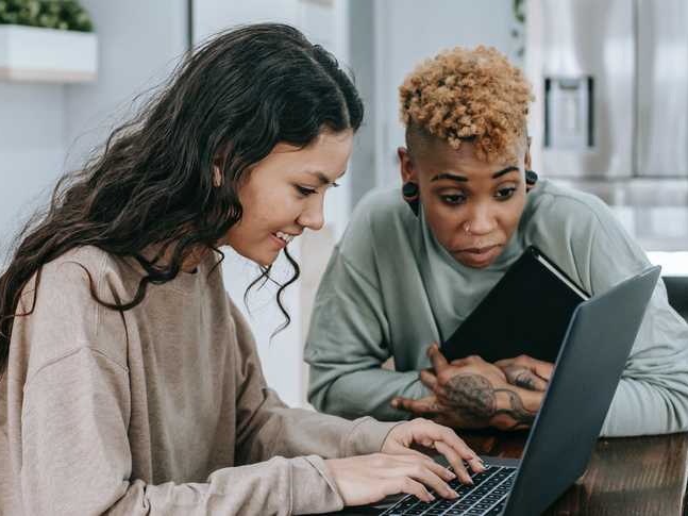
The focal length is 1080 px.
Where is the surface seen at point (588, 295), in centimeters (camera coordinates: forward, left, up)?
(144, -33, -5)

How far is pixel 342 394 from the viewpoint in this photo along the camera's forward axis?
1532mm

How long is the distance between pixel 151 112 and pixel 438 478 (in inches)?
20.1

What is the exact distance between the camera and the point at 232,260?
11.2 ft

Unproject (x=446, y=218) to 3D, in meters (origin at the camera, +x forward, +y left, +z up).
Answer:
(1.44, -0.14, 0.05)

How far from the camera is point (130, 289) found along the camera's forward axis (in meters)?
1.12

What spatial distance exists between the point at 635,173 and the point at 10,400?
391 cm

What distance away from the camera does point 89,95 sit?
3.52 meters

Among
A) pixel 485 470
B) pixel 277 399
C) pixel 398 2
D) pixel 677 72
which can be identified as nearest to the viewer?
pixel 485 470

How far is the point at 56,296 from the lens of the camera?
1036mm

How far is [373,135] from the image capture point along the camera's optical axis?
559 centimetres

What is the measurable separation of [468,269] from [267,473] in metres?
0.61

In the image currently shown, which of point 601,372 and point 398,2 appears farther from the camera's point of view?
point 398,2

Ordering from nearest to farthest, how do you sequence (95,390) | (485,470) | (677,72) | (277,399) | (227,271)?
(95,390), (485,470), (277,399), (227,271), (677,72)

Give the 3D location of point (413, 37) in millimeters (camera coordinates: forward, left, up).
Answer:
(5622, -359, 1143)

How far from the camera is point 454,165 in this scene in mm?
1391

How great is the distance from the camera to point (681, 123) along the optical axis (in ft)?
15.0

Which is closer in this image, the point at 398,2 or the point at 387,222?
the point at 387,222

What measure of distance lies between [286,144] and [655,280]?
0.42 m

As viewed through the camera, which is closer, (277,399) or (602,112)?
(277,399)

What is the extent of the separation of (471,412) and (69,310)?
584mm

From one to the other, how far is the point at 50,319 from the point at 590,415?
54 centimetres

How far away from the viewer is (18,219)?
299 cm
